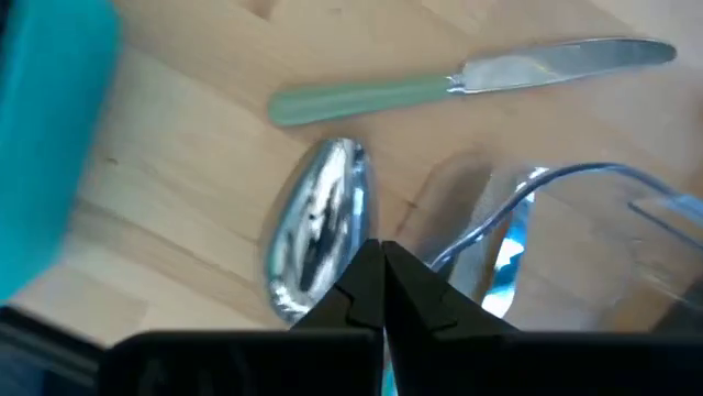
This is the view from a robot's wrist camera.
Input: Give an estimate of the distance between the knife at <472, 76> and the silver spoon at <316, 224>. A rough figure will do.
Output: 5 inches
Input: how far apart pixel <561, 275> and pixel <377, 86>
A rough figure will do.
Output: 6 inches
Input: Range to the knife at <472, 76>? A rough figure will do.
Output: 7 inches
Input: Is pixel <561, 275> farther from the camera than pixel <357, 33>, or is it the other way around?
Output: Pixel <561, 275>
Input: Quick one: pixel <377, 86> or pixel <611, 330>, which is farther out from the camera?
Output: Pixel <611, 330>
Input: From the viewpoint of this shot, is pixel <76, 267> under 4 inches away? (yes/no)
Output: No
Input: distance from camera to the silver spoon at <316, 224>? A rough figure will do.
Output: 8 inches
